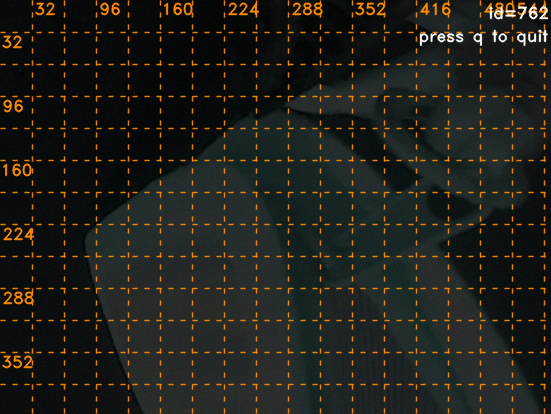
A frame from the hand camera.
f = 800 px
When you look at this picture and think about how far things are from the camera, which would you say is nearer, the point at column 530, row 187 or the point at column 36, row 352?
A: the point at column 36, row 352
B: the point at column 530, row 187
B
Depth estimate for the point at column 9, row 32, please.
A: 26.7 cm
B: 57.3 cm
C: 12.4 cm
A
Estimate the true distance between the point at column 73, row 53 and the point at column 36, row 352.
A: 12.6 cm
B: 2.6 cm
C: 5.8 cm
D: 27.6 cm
A
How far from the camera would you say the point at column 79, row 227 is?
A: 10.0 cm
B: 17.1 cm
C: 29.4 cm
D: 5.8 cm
C
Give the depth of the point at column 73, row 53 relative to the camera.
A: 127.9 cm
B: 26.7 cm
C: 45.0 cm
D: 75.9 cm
B
